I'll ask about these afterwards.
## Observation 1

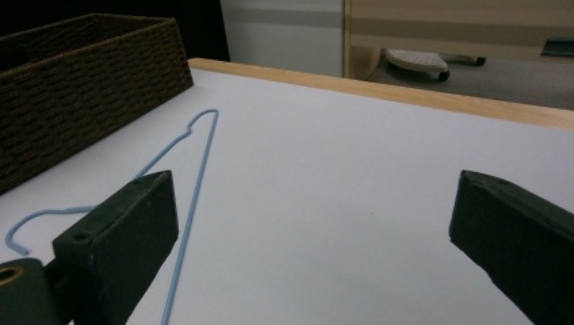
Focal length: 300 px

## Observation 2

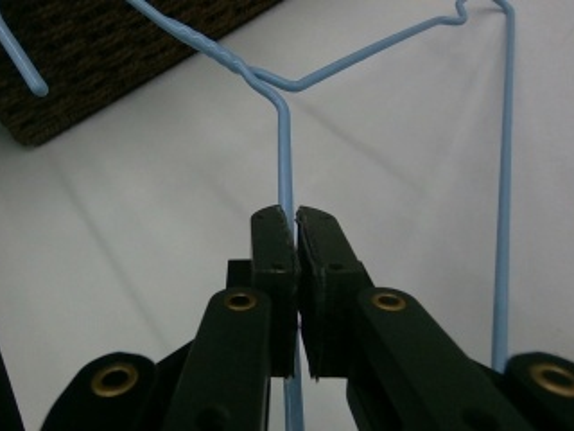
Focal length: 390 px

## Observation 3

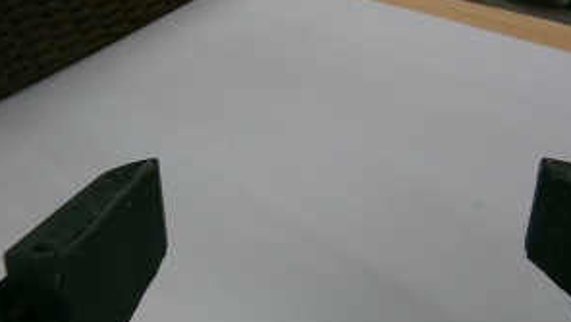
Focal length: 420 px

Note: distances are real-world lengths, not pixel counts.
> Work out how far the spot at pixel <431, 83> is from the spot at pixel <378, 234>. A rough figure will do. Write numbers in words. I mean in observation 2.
eleven centimetres
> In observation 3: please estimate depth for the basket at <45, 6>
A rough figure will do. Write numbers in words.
thirty-nine centimetres
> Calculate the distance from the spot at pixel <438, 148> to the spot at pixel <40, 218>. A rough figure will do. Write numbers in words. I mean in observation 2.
twenty-four centimetres
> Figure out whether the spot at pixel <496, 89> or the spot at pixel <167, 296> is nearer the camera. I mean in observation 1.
the spot at pixel <167, 296>
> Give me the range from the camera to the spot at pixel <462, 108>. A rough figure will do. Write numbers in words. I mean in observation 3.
thirty-three centimetres
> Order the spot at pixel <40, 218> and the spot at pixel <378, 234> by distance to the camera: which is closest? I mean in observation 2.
the spot at pixel <378, 234>
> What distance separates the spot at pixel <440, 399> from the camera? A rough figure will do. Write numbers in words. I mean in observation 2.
five centimetres
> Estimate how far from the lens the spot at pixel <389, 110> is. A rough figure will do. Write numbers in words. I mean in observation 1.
forty-two centimetres
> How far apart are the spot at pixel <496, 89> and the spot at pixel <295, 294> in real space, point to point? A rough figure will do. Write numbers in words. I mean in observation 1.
one hundred eighty-one centimetres
